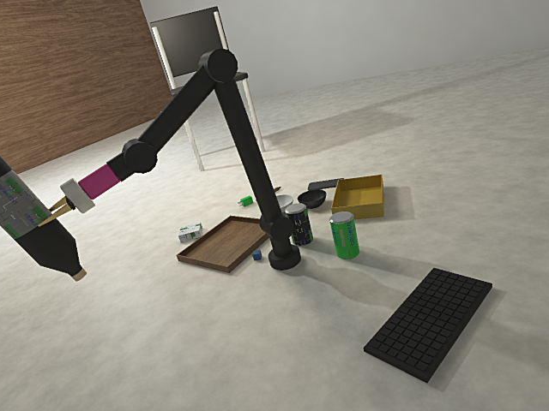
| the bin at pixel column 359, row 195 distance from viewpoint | 140 centimetres |
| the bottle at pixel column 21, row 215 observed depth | 75 centimetres |
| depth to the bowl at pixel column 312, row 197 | 145 centimetres |
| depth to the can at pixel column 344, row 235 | 102 centimetres |
